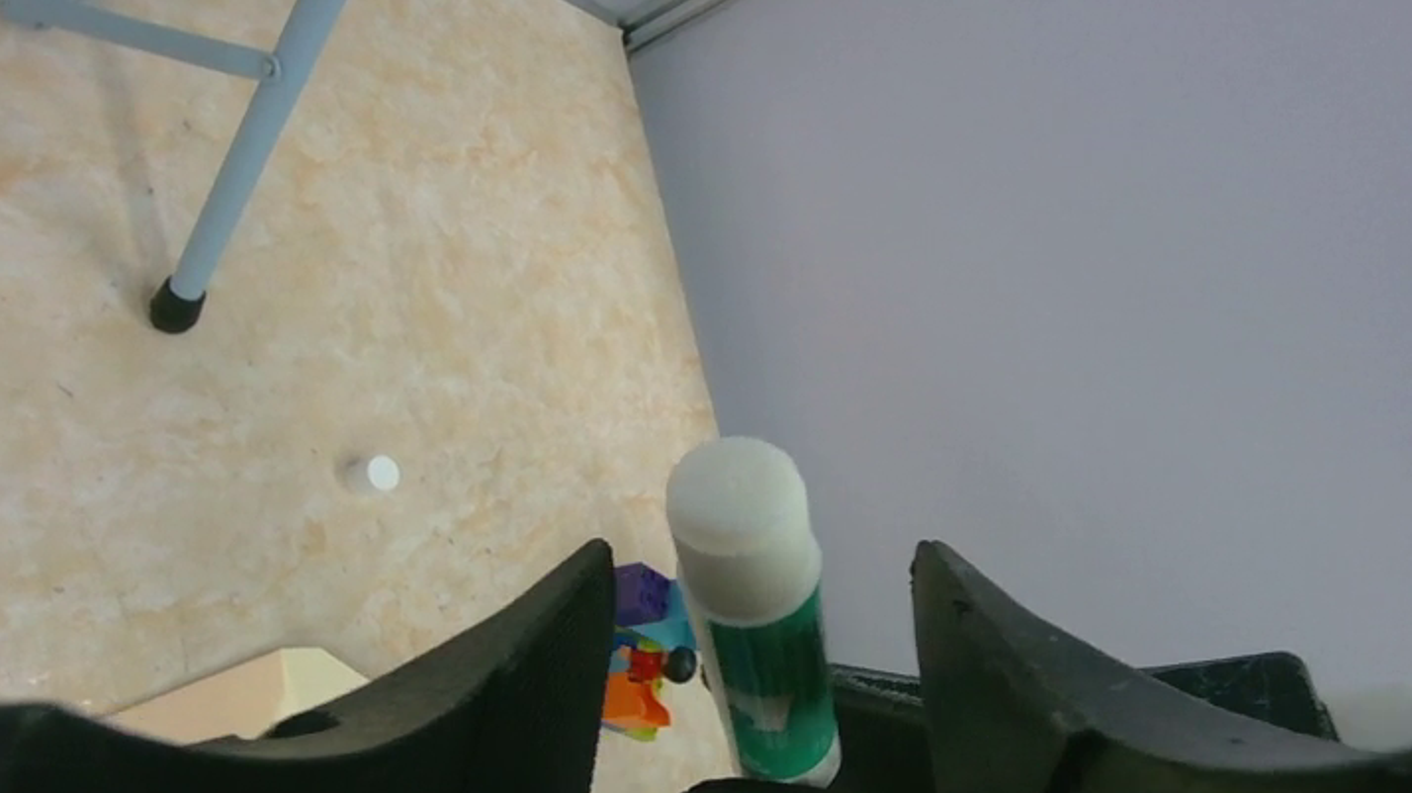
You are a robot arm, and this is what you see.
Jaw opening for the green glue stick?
1.7 cm
